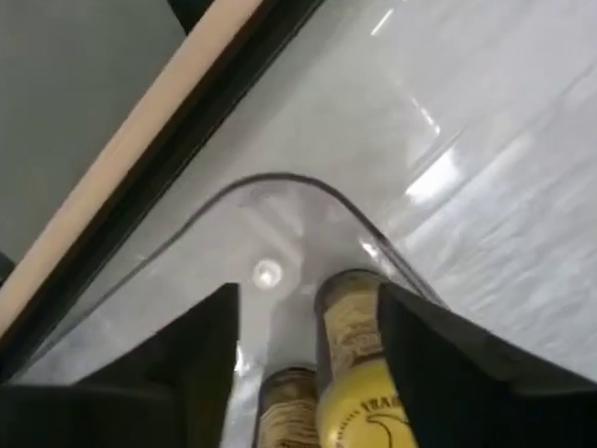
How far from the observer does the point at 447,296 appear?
24.7 centimetres

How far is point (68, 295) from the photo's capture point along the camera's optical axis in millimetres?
251

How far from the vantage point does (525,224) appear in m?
0.235

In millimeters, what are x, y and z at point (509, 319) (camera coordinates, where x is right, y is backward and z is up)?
(125, -250, -57)

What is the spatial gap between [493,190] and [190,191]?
17.0cm

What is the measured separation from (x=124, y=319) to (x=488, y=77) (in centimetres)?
25.4

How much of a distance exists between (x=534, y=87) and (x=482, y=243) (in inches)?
3.37

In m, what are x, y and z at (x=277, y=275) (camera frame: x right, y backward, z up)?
(-0.013, -0.246, -0.031)

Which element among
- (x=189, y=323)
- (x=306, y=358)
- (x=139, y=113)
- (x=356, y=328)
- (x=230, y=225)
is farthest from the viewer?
(x=306, y=358)

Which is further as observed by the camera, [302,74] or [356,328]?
[302,74]

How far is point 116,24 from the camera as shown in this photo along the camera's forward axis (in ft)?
0.694

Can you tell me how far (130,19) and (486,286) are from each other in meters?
0.247

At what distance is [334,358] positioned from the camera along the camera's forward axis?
0.161 metres

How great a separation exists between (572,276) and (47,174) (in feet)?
1.028

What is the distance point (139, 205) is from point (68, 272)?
0.065 metres

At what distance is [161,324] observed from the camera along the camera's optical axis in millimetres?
257

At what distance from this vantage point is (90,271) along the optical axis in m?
0.246

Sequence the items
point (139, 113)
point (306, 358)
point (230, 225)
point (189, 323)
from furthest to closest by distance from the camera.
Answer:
point (306, 358), point (230, 225), point (139, 113), point (189, 323)

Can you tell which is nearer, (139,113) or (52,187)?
(139,113)

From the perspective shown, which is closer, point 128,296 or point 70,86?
point 70,86

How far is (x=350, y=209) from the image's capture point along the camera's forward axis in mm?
236

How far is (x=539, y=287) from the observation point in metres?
0.244

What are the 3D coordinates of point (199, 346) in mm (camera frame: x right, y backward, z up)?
(-17, -69, -21)
